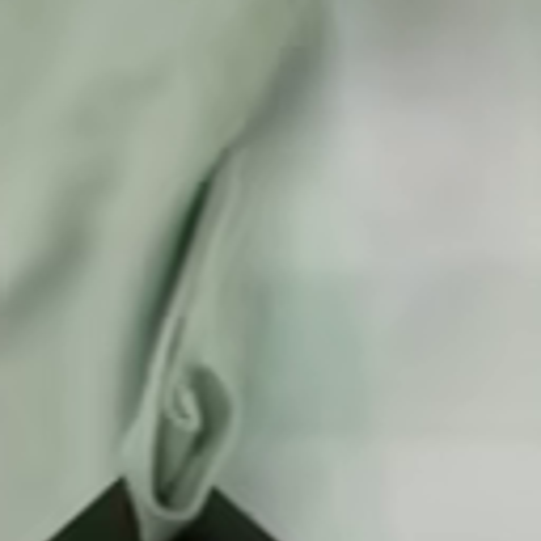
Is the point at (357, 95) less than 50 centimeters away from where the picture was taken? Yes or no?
Yes
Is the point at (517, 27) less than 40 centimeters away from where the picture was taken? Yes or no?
Yes
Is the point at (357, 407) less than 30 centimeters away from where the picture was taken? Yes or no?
Yes
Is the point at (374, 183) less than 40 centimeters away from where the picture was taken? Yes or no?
Yes
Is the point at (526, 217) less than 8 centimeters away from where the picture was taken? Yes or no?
No
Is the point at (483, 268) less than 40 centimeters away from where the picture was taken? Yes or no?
Yes
